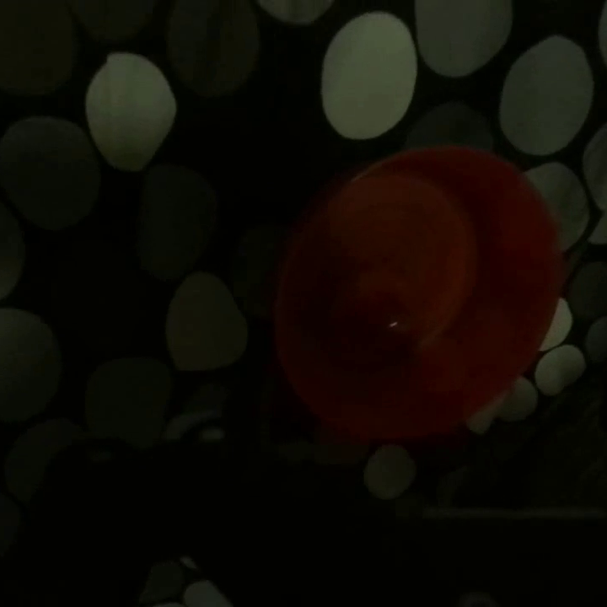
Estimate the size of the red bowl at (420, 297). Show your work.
True size ≈ 12.1 cm
Edge pixels: (286, 376), (549, 212)
Size in pixels = √((549 - 286)² + (376 - 212)²) = 310 px
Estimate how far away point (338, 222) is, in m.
0.26
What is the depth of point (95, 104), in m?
0.23
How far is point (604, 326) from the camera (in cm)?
30.8
